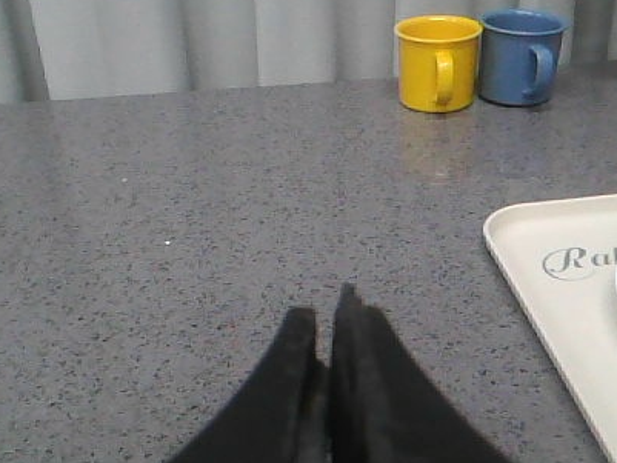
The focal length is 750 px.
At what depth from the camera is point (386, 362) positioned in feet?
0.33

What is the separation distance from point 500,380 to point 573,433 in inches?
1.65

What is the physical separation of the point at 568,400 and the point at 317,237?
0.19m

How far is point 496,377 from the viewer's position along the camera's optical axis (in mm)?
365

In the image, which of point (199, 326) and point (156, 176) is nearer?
point (199, 326)

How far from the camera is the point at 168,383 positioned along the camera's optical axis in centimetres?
37.5

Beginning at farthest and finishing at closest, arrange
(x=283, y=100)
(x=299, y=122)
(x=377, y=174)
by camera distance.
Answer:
(x=283, y=100), (x=299, y=122), (x=377, y=174)

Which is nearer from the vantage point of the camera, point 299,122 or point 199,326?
point 199,326

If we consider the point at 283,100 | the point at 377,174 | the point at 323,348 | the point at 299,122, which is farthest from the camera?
the point at 283,100

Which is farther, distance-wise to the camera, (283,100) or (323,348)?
(283,100)

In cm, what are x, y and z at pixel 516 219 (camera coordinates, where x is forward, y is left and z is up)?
(47.7, -13.3, 0.8)

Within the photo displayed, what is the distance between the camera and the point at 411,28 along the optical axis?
0.66m

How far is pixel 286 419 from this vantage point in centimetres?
8.5

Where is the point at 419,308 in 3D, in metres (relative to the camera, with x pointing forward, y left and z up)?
(0.414, -0.061, -0.042)

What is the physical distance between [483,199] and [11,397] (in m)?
0.32

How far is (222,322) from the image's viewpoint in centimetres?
41.4

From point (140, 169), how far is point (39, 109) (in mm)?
182

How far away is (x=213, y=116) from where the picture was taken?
26.43 inches

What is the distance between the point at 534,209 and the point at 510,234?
2.7 cm

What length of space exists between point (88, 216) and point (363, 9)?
0.34 m

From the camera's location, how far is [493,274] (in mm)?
437

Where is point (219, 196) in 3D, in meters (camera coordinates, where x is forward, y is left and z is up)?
(0.538, 0.063, 0.025)

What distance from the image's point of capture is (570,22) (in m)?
0.72
